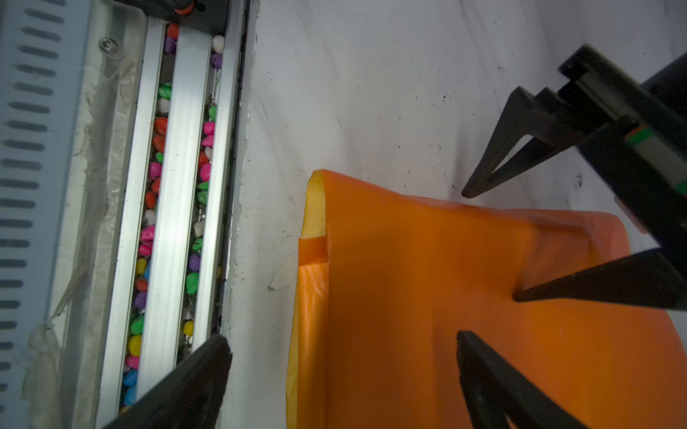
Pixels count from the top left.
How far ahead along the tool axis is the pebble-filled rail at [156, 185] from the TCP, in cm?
9.3cm.
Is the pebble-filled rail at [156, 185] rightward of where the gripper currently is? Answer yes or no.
No.
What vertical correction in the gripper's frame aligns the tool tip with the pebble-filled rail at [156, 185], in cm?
2.7cm up.
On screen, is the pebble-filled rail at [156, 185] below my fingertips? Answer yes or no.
No.
